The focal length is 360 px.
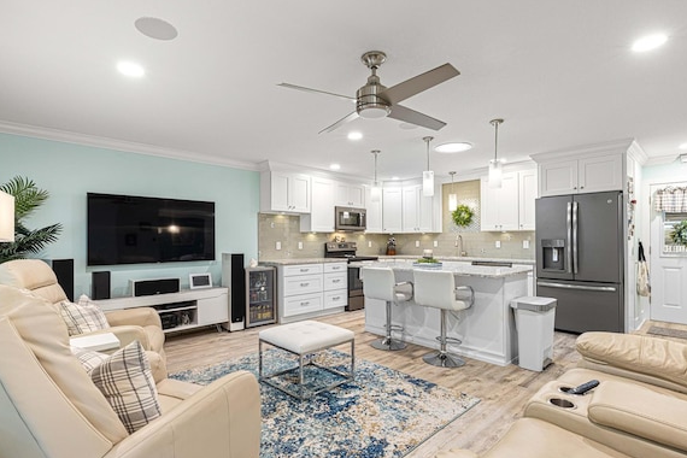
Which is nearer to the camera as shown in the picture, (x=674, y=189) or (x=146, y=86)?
(x=146, y=86)

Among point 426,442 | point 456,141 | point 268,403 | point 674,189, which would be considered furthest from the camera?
point 674,189

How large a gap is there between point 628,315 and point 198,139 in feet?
18.4

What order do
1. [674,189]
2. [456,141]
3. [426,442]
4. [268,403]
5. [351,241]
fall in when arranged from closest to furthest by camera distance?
[426,442], [268,403], [456,141], [674,189], [351,241]

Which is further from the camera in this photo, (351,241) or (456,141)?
(351,241)

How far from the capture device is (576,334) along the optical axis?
183 inches

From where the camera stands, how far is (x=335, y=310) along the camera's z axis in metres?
6.07

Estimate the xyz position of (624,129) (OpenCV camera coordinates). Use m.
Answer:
(3.02, -1.06, 3.89)

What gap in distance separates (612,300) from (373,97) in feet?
13.5

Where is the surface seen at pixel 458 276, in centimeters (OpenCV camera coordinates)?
(121, 50, 381)

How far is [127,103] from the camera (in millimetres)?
3120

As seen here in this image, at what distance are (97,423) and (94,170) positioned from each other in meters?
3.98

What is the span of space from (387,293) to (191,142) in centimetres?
294

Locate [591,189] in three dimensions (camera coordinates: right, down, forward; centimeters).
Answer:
(315, -50, 461)

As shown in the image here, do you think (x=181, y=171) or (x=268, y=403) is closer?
(x=268, y=403)

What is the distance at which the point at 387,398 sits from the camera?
9.15 feet

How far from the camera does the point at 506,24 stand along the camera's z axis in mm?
2008

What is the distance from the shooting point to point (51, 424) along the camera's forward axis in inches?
38.5

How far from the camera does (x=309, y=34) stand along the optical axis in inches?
82.8

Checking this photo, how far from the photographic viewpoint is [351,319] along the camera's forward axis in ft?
18.2

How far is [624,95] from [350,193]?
4335 mm

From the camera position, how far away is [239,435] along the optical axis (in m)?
1.55

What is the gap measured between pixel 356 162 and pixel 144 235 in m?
3.06
